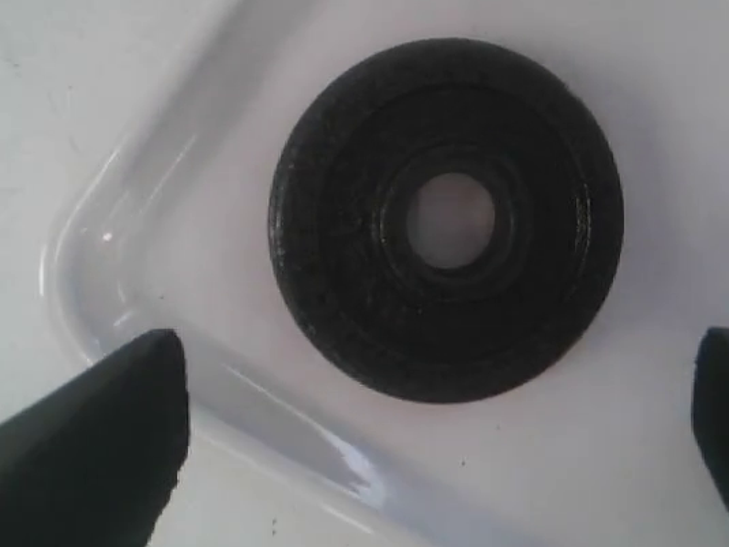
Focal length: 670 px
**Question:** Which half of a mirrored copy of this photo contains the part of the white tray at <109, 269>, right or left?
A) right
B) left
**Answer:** A) right

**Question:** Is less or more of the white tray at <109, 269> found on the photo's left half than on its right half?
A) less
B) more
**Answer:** B) more

